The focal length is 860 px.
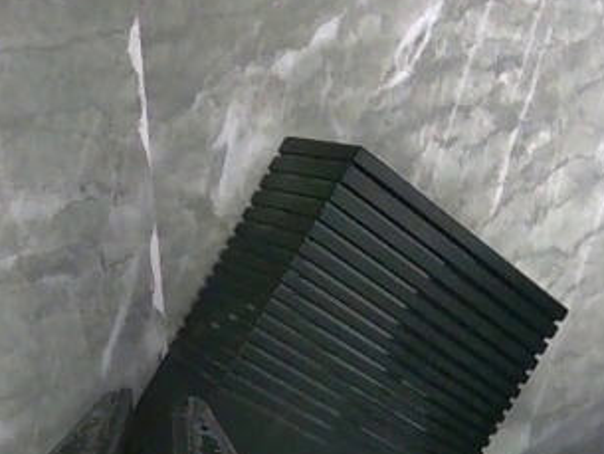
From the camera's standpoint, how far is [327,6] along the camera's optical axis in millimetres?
182

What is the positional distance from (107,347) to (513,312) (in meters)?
0.08

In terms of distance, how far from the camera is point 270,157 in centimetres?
18.0

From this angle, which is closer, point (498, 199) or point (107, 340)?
point (107, 340)

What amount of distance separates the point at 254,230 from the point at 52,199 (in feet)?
0.13

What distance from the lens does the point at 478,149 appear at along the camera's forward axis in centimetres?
20.7

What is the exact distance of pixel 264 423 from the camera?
15.5cm

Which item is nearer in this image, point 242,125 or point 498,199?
point 242,125

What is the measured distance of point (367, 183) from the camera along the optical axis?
160mm

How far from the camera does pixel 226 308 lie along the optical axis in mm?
162

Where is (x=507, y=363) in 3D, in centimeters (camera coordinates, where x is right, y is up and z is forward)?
(4.2, -2.9, 18.2)

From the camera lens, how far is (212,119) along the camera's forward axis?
0.565 feet

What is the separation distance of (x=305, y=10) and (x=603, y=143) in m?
0.09

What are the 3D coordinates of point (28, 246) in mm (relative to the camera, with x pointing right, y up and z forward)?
(-51, -4, 156)

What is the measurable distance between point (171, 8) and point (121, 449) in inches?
3.38

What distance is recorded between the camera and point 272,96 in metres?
0.18

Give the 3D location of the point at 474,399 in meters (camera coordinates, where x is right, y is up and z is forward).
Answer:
(0.035, -0.036, 0.179)

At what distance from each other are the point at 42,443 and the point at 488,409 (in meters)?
0.09

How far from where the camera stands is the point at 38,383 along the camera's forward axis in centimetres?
16.0
